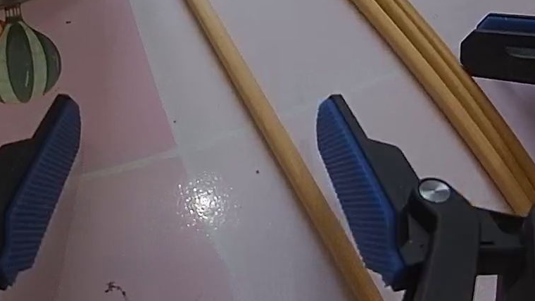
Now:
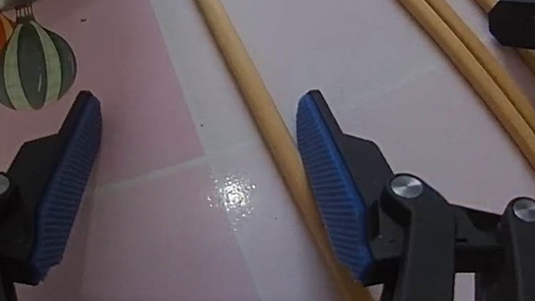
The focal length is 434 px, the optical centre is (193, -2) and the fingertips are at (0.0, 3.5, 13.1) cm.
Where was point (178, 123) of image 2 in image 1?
[155, 119]
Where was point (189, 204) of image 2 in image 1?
[163, 191]
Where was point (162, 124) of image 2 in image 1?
[139, 120]
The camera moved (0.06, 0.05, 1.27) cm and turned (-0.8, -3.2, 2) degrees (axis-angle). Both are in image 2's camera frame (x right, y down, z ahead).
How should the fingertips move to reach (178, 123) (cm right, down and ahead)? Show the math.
Match in image 1: (155, 119)
Lens distortion: small
Corrected for the turn = (155, 119) rotated by (0.8, 3.2, -2) degrees = (184, 113)
Parallax in y = 113 - 123 = -10 px
Pixels from centre = 113 - (-2) = 115 px
Depth = (focal length * move down - pixels from centre * move ahead) / parallax = (434 * 0.05 - 115 * 1.27) / (-10) = (21.7 - 146.05) / (-10) = -124.35 / (-10) = 12.4 cm
Right of the camera = (x - centre x) * depth / focal length = (178 - 193) * 12.4 / 434 = -0.4 cm
Down from the camera = (y - centre y) * depth / focal length = (123 - (-2)) * 12.4 / 434 = 3.6 cm
From the fingertips = (right, down, depth) - fingertips = (-0.4, 3.6, 12.4) - (0.0, 3.5, 13.1) = (-0.4, 0.1, -0.7) cm
Between the fingers? yes
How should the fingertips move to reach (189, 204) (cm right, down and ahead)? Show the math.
Match in image 1: (163, 191)
Lens distortion: large, but it has little effect on this depth
Corrected for the turn = (163, 191) rotated by (0.8, 3.2, -2) degrees = (194, 184)
Parallax in y = 184 - 204 = -20 px
Pixels from centre = 184 - (-2) = 186 px
Depth = (focal length * move down - pixels from centre * move ahead) / parallax = (434 * 0.05 - 186 * 1.27) / (-20) = (21.7 - 236.22) / (-20) = -214.52 / (-20) = 10.7 cm
Right of the camera ≈ -0.1 cm
Down from the camera ≈ 5.5 cm
From the fingertips = (right, down, depth) - fingertips = (-0.1, 5.5, 10.7) - (0.0, 3.5, 13.1) = (-0.1, 2.0, -2.4) cm
Between the fingers? maybe
